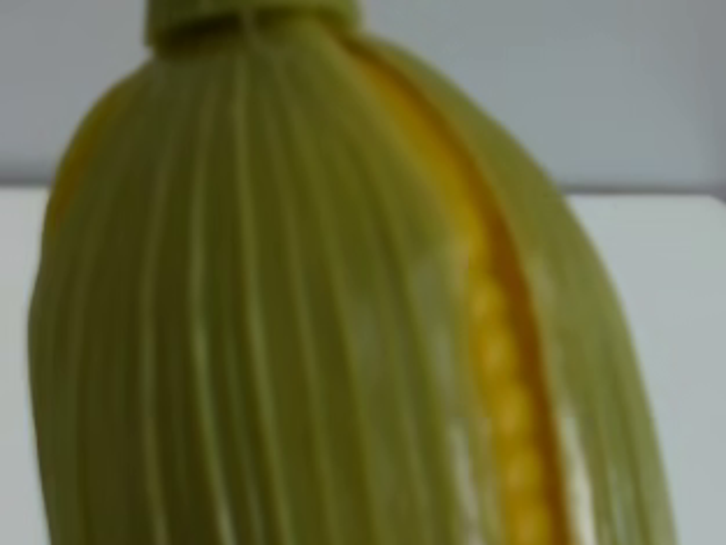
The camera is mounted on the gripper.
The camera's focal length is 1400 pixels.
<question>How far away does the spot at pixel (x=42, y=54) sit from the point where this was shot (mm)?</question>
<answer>316 millimetres</answer>
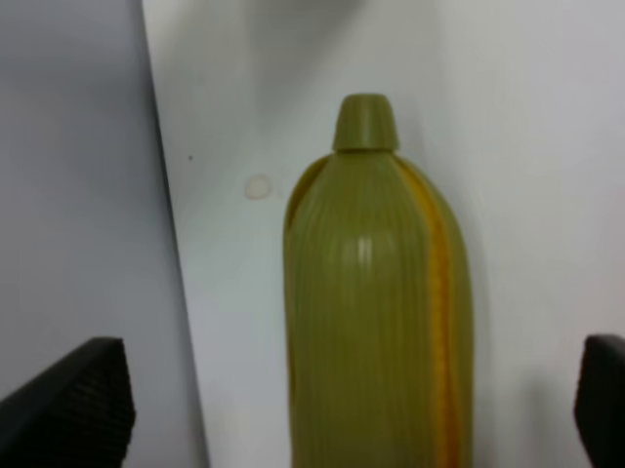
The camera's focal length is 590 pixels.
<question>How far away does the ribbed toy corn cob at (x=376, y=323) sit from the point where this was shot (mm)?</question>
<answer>134 millimetres</answer>
